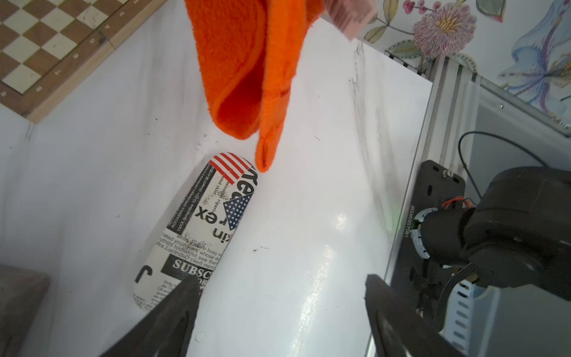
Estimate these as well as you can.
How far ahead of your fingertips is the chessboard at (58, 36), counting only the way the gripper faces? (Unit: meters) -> 0.216 m
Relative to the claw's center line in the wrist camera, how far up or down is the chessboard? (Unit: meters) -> 0.117 m up
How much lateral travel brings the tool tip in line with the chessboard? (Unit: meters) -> 0.264 m to the left
